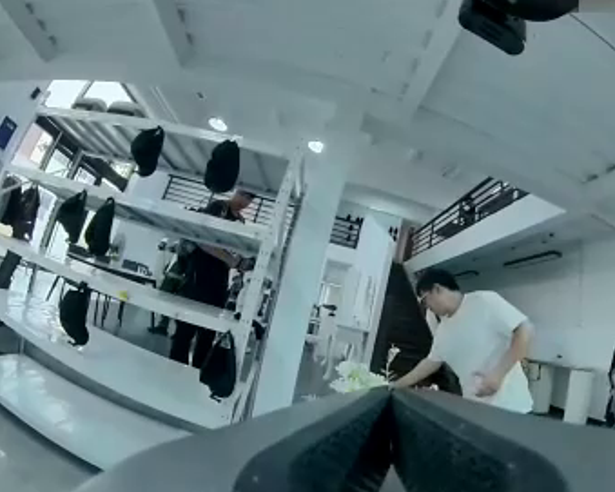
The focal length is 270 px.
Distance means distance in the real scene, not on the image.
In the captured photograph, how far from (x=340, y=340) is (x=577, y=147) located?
358.7cm

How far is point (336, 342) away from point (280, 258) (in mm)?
2418

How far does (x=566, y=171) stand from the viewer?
5.895 feet

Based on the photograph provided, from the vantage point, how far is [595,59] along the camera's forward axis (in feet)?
2.807

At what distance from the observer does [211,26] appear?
6.047 ft

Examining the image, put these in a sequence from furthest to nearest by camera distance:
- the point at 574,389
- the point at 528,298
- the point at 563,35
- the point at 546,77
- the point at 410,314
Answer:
the point at 410,314 → the point at 528,298 → the point at 574,389 → the point at 546,77 → the point at 563,35

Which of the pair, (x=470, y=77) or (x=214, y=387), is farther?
(x=470, y=77)

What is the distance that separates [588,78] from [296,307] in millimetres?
2410

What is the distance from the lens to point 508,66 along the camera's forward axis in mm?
1266

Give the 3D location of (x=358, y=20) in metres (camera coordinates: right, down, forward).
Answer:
(0.240, -1.456, 1.472)

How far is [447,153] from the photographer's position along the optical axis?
197.2cm

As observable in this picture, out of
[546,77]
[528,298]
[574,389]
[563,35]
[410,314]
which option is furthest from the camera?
[410,314]

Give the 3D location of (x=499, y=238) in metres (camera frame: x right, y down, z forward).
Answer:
(2.530, -0.112, 3.040)

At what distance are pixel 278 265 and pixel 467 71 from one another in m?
1.814

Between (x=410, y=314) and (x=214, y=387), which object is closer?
(x=214, y=387)

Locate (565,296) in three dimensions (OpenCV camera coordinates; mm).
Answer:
(3559, 732, 2707)

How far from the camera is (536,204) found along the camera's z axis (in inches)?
94.84

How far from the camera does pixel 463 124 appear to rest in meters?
1.926

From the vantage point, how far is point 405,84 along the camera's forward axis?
181.4cm

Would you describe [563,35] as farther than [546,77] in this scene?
No

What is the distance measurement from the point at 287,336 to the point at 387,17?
204.7 centimetres

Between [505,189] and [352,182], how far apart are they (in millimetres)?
3797

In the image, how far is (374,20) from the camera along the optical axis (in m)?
1.425
